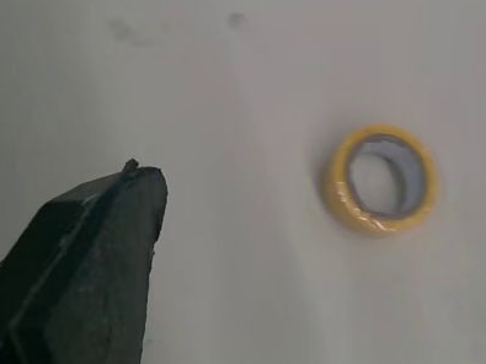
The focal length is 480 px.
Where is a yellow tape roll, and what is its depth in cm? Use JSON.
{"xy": [389, 142], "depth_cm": 20.6}
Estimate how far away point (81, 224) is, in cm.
6.7
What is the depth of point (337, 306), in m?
0.190
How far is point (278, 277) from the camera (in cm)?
18.9
